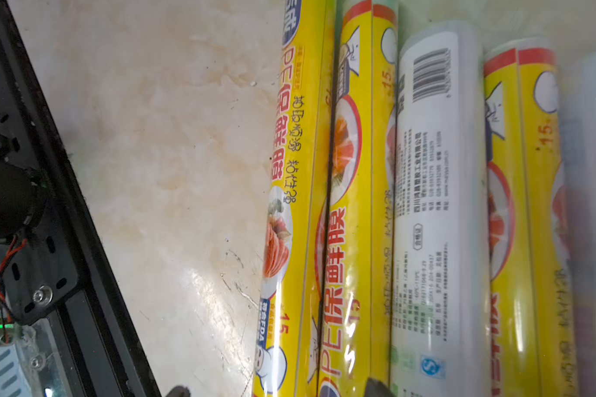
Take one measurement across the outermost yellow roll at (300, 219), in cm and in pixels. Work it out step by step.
True size ≈ 3.8 cm
Opposite edges: (267, 217), (325, 222)
Apparent size = √((325 - 267)² + (222 - 217)²) = 58 px
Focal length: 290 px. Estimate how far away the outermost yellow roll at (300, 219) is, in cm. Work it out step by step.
Depth = focal length · true size / apparent size = 290 · 3.8 / 58 = 19.0 cm
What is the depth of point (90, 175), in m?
0.270
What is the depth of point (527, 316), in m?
0.148
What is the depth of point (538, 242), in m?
0.150
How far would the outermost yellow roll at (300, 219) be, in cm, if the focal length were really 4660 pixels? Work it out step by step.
Depth = focal length · true size / apparent size = 4660 · 3.8 / 58 = 305.3 cm
